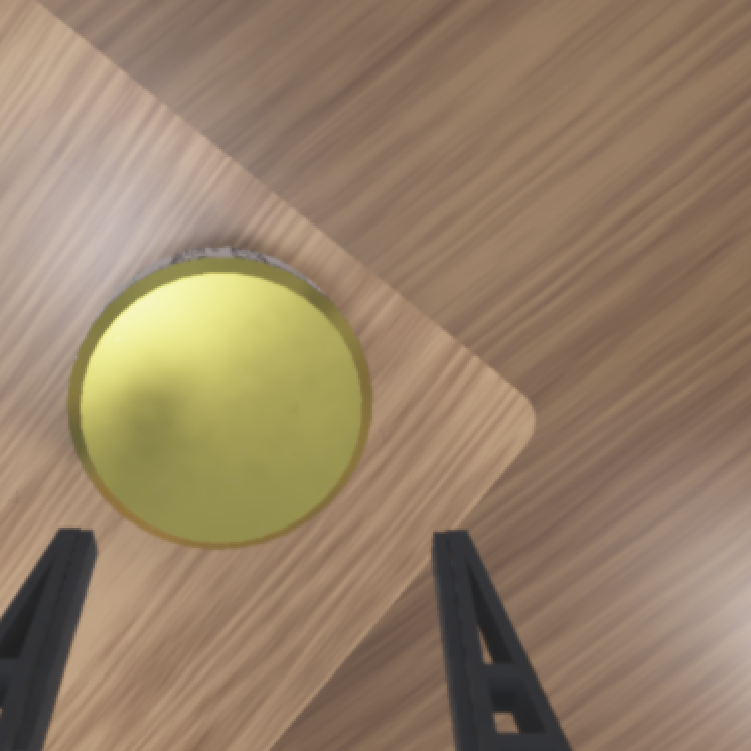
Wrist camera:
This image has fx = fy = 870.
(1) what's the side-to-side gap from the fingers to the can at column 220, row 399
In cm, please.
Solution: 2 cm to the left.
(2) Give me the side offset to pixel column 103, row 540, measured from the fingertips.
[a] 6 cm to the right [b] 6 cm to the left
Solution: [b] 6 cm to the left
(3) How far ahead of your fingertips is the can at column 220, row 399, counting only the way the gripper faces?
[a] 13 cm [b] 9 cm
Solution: [b] 9 cm
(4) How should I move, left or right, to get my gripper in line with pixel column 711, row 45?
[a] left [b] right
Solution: [b] right
